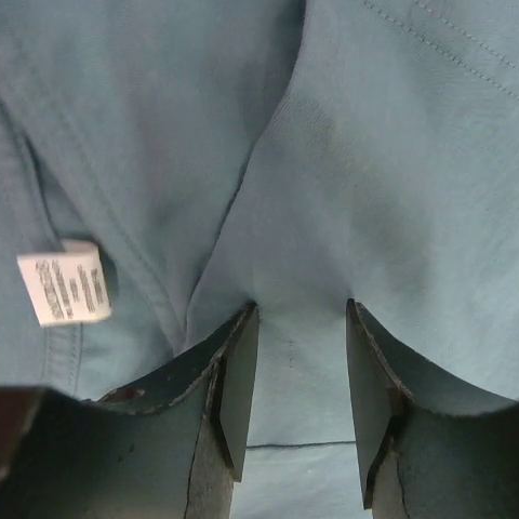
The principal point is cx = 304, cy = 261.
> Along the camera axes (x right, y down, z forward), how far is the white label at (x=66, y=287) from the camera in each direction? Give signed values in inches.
-2.9, 0.3, 5.1
